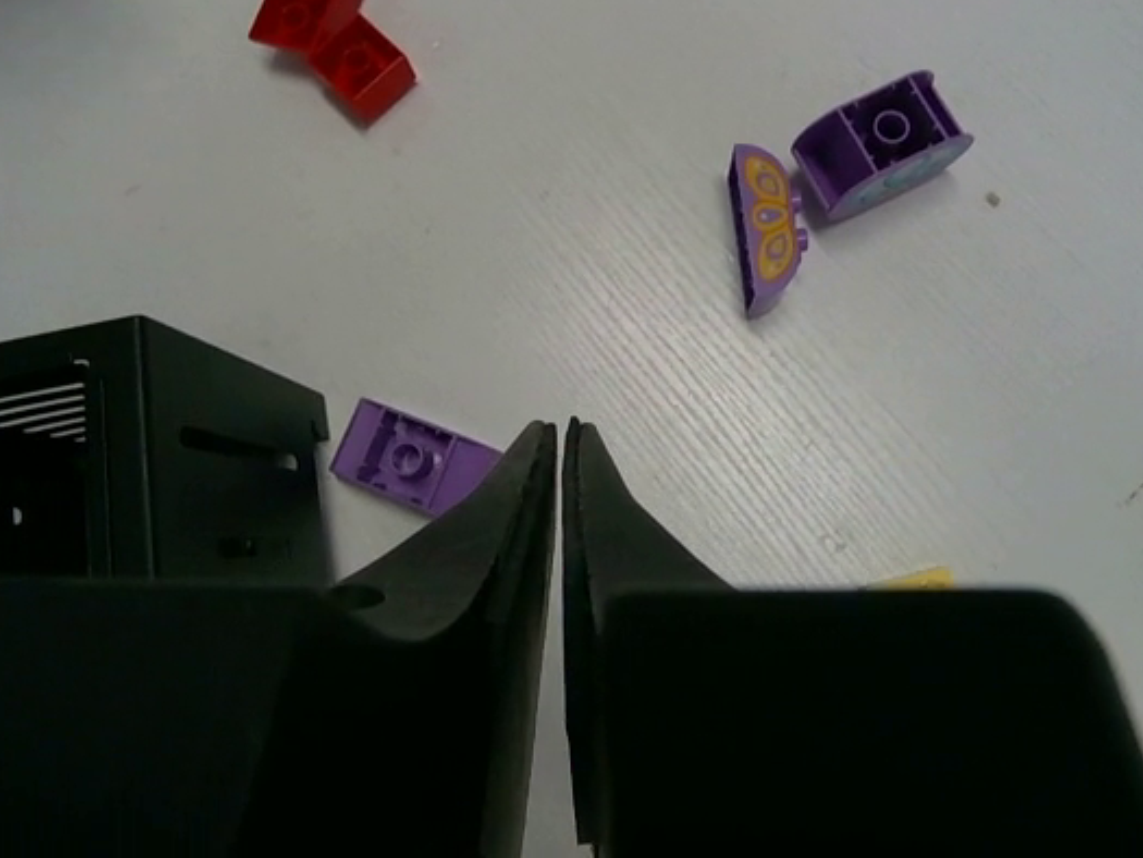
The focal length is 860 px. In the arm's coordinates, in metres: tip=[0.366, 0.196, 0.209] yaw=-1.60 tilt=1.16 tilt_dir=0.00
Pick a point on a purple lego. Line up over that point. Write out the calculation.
Purple lego: pixel (874, 149)
Spot straight below the gripper: (610, 522)
Error right in the picture ≈ 0.102 m
Error up in the picture ≈ 0.137 m
Picture right, in the arm's axes = (cos(yaw), sin(yaw)) = (cos(-1.60), sin(-1.60)) = (-0.029, -1.000)
Picture up, in the arm's axes = (-sin(yaw), cos(yaw)) = (1.000, -0.029)
Move = error right × picture right + error up × picture up = 0.102 × (-0.029, -1.000) + 0.137 × (1.000, -0.029) = (0.134, -0.106) m
Goal = tip + move = (0.366, 0.196) + (0.134, -0.106) = (0.500, 0.090) m
Distance to move = √(0.134² + (-0.106)²) = 0.171 m
Lined up before moving (within 0.02 m)? 0.171 ≥ 0.02, so no
